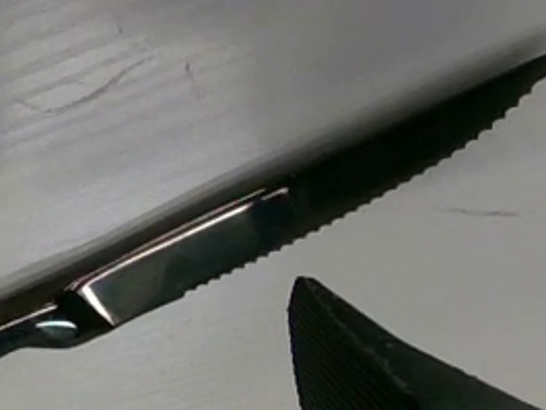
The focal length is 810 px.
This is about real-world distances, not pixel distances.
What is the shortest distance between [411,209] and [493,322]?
0.048 m

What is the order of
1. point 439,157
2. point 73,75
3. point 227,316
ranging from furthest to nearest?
point 227,316 > point 439,157 > point 73,75

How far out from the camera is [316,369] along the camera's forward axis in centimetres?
13.6

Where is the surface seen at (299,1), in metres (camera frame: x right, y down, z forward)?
(0.004, -0.034, 0.137)

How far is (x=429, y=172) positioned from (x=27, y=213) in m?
0.082

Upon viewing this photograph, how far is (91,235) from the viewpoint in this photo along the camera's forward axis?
16.6 cm

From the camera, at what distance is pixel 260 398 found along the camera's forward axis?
0.216 meters

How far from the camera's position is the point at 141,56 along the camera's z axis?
13.9cm

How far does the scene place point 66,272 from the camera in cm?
17.2

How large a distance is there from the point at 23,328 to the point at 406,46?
0.103 metres

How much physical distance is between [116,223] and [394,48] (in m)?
0.065

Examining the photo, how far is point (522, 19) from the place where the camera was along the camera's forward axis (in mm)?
148

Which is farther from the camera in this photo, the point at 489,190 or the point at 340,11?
the point at 489,190

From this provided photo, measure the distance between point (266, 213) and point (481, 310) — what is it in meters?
0.066

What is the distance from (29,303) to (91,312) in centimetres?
1.4

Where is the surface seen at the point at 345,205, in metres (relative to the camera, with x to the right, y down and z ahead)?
(0.014, 0.000, 0.167)

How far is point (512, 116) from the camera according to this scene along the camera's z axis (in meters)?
0.162

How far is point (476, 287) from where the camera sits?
7.74 inches

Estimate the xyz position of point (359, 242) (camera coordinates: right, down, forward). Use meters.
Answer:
(0.018, 0.008, 0.180)

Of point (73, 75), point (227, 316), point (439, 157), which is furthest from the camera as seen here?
point (227, 316)

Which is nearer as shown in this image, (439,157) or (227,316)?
(439,157)

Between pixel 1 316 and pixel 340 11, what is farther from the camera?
pixel 1 316

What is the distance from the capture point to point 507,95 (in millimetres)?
155
